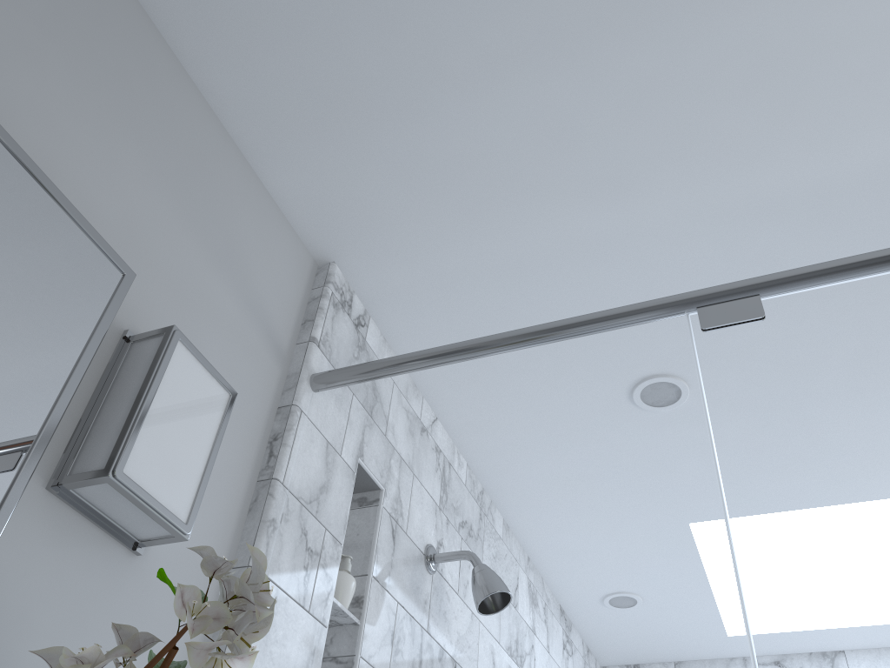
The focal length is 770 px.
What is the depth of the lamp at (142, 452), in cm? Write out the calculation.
Edge pixels: (193, 344), (104, 529)
Physical size ≈ 28.5 cm
Apparent size = √((193 - 104)² + (529 - 344)²) = 205 px
Depth = focal length × physical size / apparent size = 770 × 28.5 / 205 = 107.0 cm
